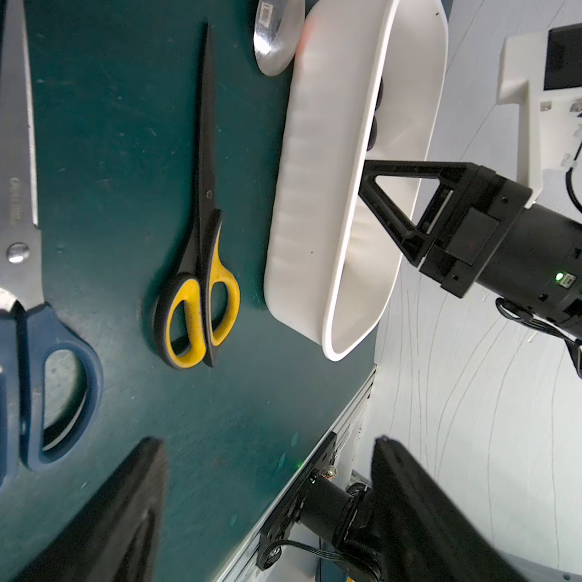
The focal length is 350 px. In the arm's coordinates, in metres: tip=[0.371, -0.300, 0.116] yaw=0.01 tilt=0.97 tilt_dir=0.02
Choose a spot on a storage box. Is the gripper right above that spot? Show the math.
Storage box: at (307, 169)
Going straight down, the gripper lands at: (80, 331)
Offset right in the picture ≈ 0.142 m
Offset up in the picture ≈ 0.042 m
Picture right, in the arm's axes = (cos(yaw), sin(yaw)) = (cos(0.01), sin(0.01)) = (1.000, 0.010)
Picture up, in the arm's axes = (-sin(yaw), cos(yaw)) = (-0.010, 1.000)
Move = offset right * picture right + offset up * picture up = 0.142 * (1.000, 0.010) + 0.042 * (-0.010, 1.000) = (0.142, 0.043) m
Goal = tip + move = (0.371, -0.300) + (0.142, 0.043) = (0.513, -0.257) m
Distance to move = sqrt(0.142^2 + 0.043^2) = 0.148 m
Lined up (within 0.02 m)? 0.148 >= 0.02, so no
